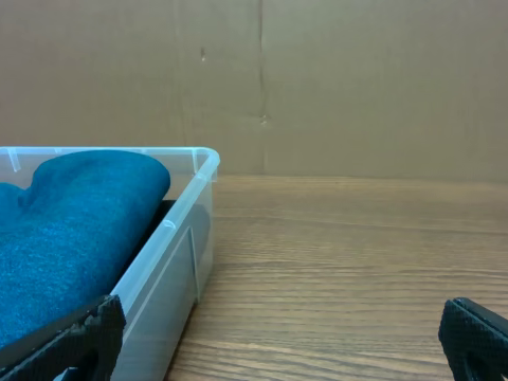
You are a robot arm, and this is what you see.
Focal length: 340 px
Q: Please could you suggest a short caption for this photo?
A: Blue cloth in a clear bin on a wooden surface
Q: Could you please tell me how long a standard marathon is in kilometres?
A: About 42.2 km
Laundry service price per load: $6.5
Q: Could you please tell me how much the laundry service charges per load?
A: $6.5
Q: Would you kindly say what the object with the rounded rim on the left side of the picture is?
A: It is a translucent plastic bin with blue fabric inside.
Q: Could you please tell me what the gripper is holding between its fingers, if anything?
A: Nothing
